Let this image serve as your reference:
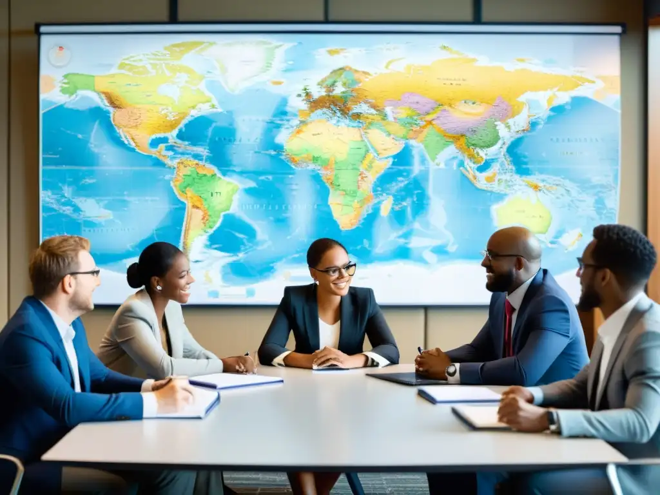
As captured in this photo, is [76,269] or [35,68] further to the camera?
[35,68]

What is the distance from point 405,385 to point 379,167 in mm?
2099

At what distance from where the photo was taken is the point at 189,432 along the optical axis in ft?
6.08

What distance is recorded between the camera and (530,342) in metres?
2.59

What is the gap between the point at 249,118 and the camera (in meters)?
4.43

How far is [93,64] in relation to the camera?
4418mm

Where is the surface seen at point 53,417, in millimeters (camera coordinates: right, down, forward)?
(-839, 517, 2031)

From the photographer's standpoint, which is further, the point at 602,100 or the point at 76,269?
the point at 602,100

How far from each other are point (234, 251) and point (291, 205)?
485 millimetres

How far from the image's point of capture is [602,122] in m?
4.43

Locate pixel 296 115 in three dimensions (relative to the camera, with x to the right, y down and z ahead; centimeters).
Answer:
(-22, -87, 443)

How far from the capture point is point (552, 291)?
2.70 m

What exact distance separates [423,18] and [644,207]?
194cm

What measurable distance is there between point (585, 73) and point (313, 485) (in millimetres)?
3229

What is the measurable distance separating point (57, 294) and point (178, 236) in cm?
226

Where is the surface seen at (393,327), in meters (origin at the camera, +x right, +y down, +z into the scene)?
(0.43, 0.53, 4.50)

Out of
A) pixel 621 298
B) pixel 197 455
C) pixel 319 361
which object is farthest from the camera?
pixel 319 361

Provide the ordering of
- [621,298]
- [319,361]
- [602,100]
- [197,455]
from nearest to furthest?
[197,455]
[621,298]
[319,361]
[602,100]

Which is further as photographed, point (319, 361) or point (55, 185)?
point (55, 185)

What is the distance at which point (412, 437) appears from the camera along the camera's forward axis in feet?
5.96

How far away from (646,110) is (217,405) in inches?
143

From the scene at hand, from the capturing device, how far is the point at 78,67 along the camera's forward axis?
4414 mm

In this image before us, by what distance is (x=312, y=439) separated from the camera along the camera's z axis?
5.90 feet
